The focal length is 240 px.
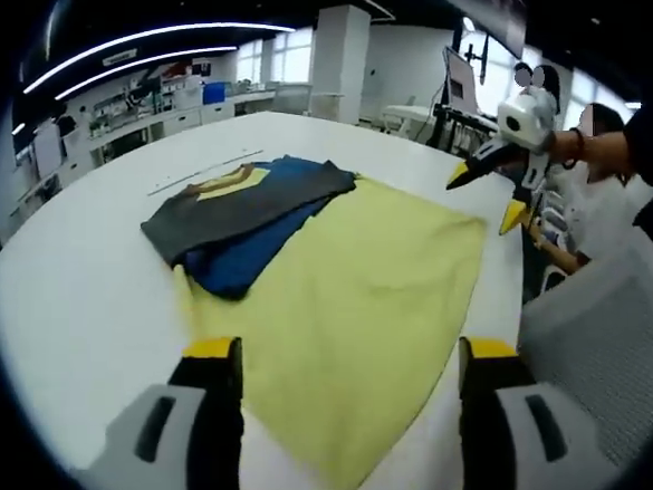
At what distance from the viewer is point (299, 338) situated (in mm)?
173

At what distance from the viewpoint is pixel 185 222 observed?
0.28 m

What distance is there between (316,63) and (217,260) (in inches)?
199.21

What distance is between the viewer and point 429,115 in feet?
5.99

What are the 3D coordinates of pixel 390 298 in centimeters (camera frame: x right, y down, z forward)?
(5.8, 4.9, 20.6)

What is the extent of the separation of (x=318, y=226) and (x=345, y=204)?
0.07 m

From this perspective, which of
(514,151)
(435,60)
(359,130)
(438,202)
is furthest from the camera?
(435,60)

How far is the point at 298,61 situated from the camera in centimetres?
443.9

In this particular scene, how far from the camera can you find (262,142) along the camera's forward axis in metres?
0.59

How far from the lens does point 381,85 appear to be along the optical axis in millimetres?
4202

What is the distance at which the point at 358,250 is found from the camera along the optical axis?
25.6cm

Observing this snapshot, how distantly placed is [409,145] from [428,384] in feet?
2.24

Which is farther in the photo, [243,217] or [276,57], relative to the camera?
[276,57]

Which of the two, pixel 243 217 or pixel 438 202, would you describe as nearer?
pixel 243 217

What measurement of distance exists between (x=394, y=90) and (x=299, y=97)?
294.3cm

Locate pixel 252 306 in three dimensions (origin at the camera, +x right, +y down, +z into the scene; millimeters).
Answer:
(-65, 53, 193)

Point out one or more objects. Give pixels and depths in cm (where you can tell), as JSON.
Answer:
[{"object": "lab benches", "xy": [159, 118]}, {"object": "folded dark garment", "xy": [242, 208], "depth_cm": 30.5}, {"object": "glossy white table", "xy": [80, 269]}, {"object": "yellow template cloth", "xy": [359, 303], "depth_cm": 20.2}]

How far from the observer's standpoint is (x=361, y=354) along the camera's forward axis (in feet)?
0.54
